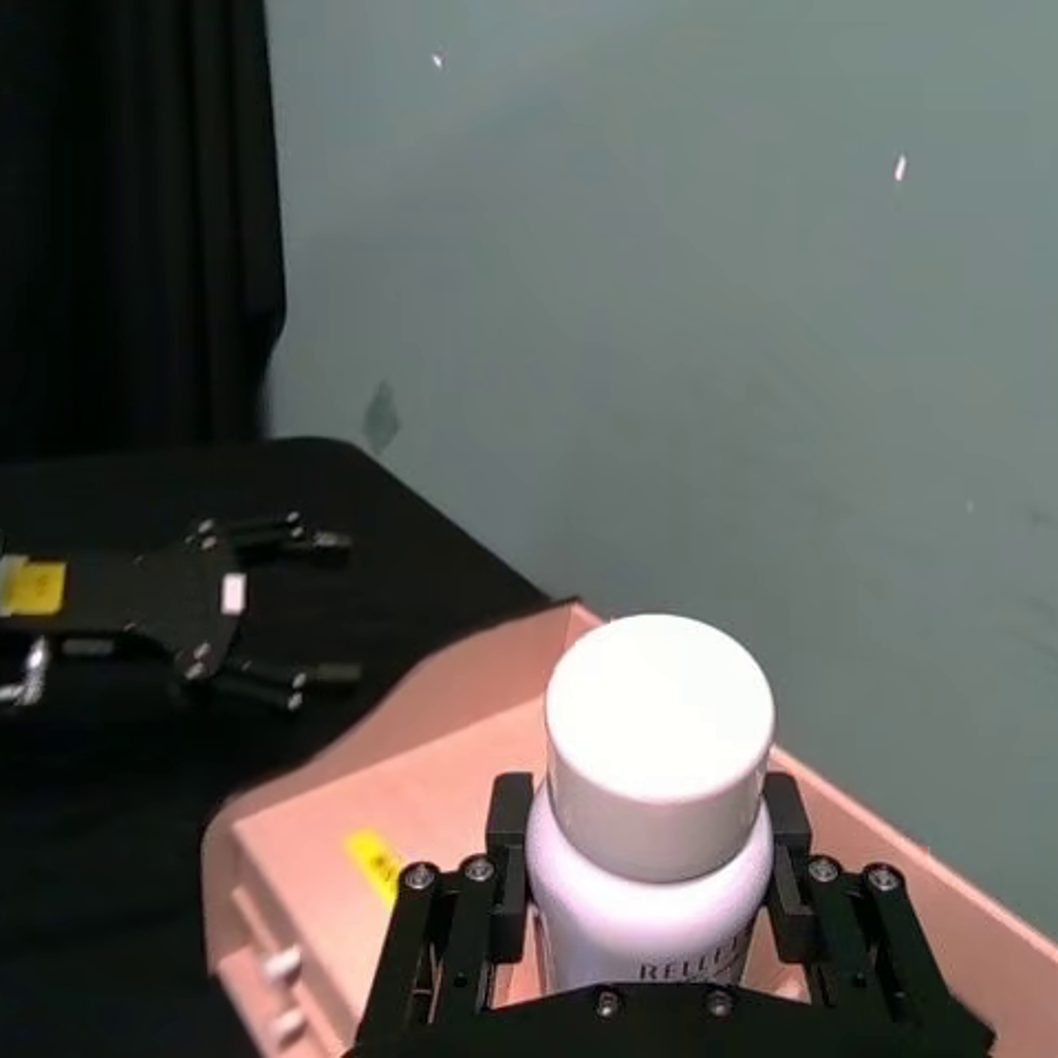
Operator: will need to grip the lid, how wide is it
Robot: 1.2 inches
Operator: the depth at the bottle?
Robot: 4.7 inches
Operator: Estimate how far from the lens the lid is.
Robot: 5.0 inches
